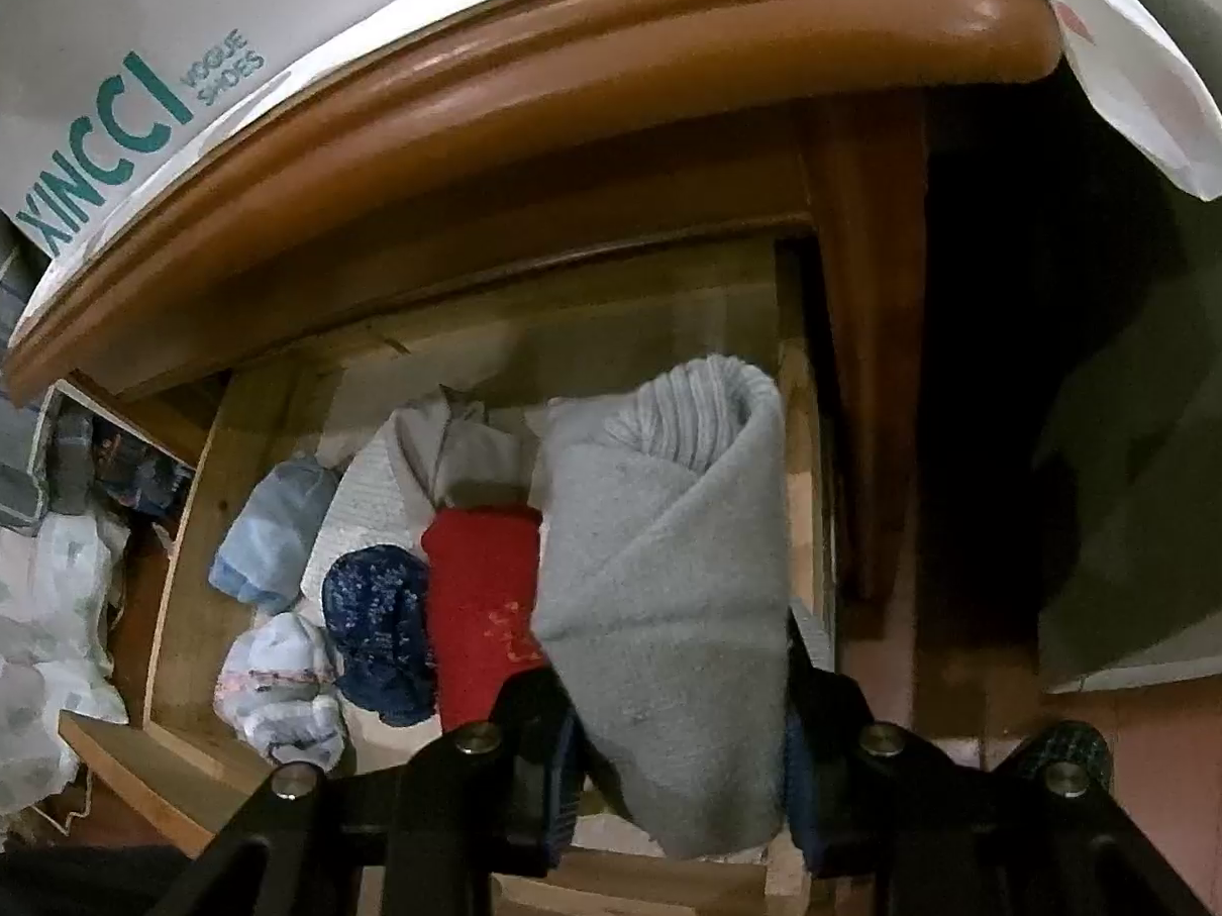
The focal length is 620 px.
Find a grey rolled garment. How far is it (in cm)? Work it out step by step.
Position in the image: (680, 566)
Edges: (535, 605), (790, 607)
Apparent size = sqrt((790 - 535)**2 + (607 - 605)**2) = 255 px
Actual size ~ 3.8 cm
Distance = focal length * actual size / apparent size = 620 * 3.8 / 255 = 9.2 cm
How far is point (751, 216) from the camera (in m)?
0.149
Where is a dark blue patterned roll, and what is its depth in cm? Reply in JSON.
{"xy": [377, 616], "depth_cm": 23.4}
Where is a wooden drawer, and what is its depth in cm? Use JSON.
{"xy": [185, 566], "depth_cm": 28.3}
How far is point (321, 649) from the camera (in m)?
0.282
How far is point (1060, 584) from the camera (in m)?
0.298
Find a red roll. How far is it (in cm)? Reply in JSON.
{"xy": [478, 606], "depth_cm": 22.8}
